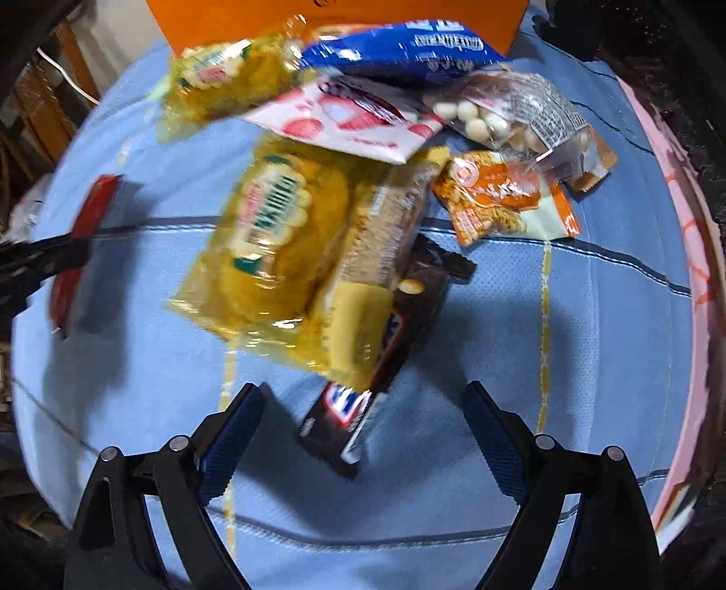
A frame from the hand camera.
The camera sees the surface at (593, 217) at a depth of 0.125m.
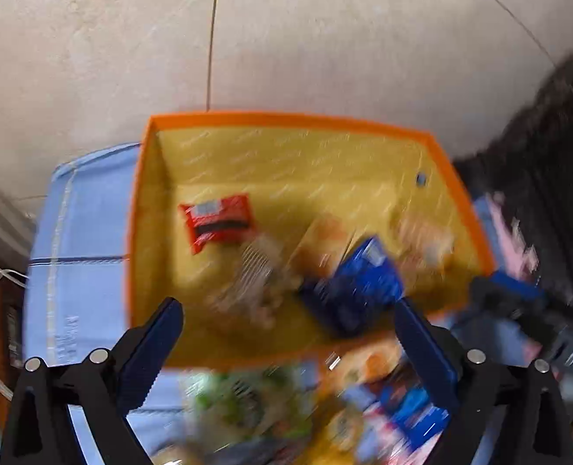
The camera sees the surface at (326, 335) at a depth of 0.257m.
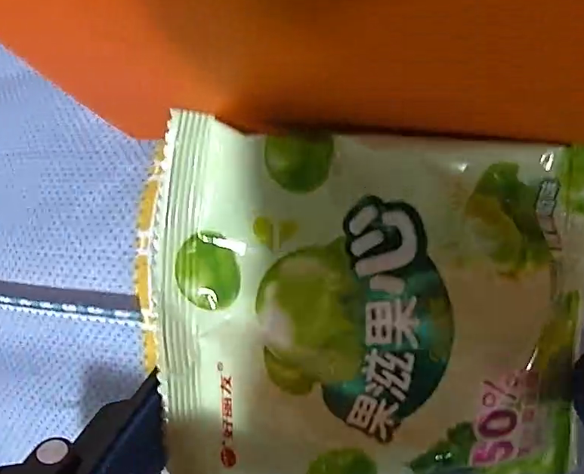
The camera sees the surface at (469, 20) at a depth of 0.056m.
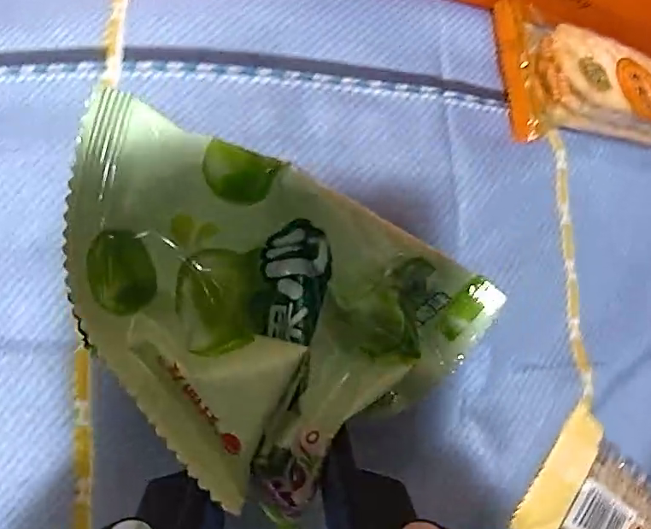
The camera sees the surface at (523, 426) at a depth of 0.150m.
